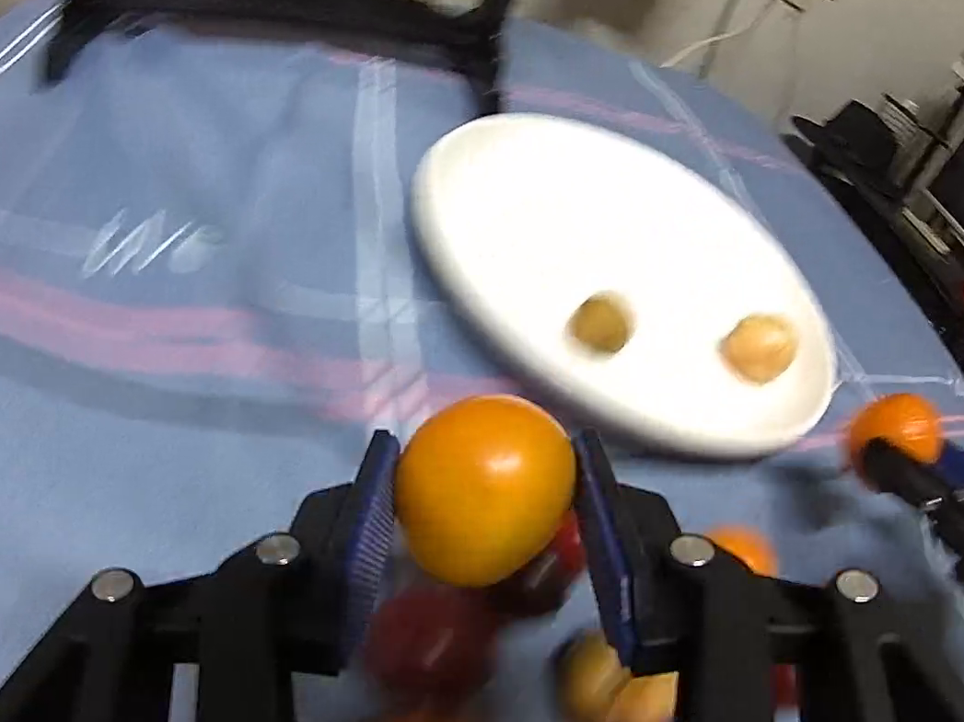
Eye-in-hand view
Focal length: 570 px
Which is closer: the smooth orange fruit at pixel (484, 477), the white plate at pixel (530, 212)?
That's the smooth orange fruit.

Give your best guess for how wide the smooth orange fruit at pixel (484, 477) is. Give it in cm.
roughly 3.8 centimetres

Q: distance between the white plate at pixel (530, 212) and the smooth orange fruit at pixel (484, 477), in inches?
It's about 9.6 inches.

